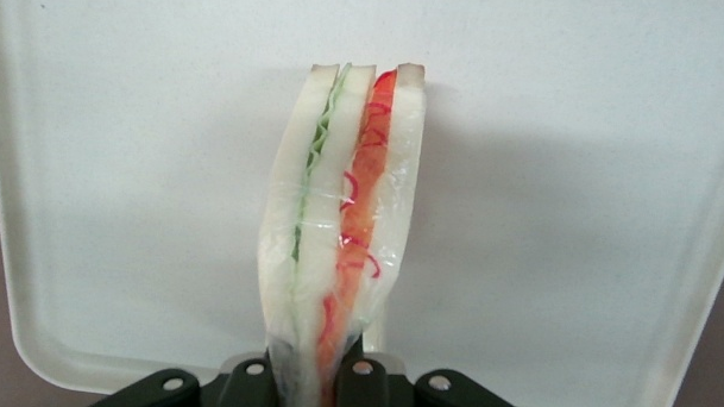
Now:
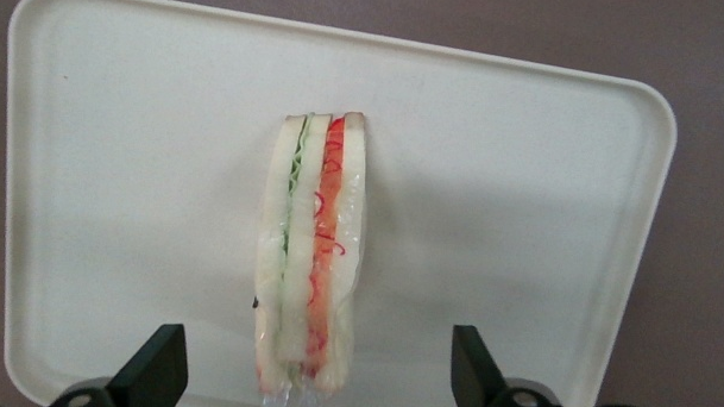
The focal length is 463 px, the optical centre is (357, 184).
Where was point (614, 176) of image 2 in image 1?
out of view
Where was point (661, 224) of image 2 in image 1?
out of view
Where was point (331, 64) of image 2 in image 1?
out of view
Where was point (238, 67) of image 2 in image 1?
out of view
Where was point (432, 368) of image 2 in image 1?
[495, 333]
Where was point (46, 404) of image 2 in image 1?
[66, 383]
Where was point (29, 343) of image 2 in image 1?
[39, 319]
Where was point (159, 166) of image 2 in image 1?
[166, 110]
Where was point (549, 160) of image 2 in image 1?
[644, 80]
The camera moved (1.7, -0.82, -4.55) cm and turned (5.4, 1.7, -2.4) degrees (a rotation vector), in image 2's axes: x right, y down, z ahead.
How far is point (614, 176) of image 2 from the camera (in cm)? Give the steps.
Same point in image 1: out of view, so can't triangulate
Depth by eye ~ 26.7 cm
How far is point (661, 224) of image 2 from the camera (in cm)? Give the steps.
Same point in image 1: out of view, so can't triangulate
Depth by eye ~ 27.3 cm
